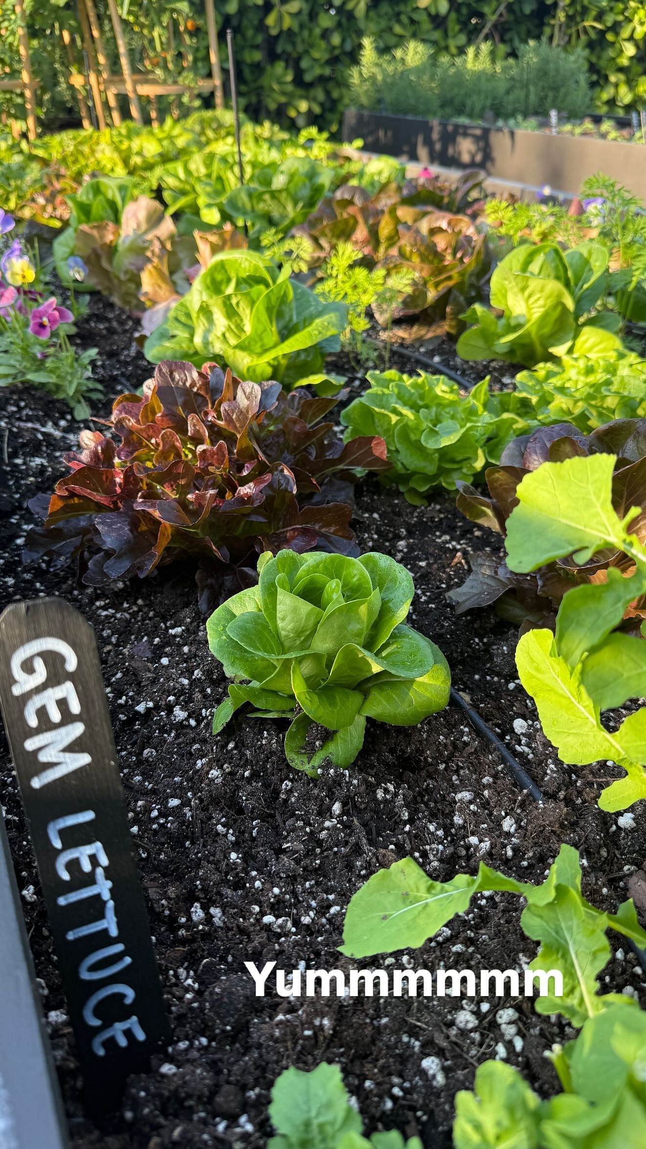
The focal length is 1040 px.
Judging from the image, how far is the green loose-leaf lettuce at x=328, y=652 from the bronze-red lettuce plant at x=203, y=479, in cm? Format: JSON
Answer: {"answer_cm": 22.3}
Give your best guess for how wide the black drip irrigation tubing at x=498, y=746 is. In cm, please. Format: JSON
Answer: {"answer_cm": 0.7}
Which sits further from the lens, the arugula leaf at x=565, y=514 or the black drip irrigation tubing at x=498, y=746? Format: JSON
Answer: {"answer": "black drip irrigation tubing"}
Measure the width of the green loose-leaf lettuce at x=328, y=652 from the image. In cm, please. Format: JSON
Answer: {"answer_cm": 16.5}
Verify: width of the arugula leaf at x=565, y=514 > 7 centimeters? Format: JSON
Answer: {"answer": false}
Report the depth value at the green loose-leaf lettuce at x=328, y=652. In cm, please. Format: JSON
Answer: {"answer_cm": 68.6}
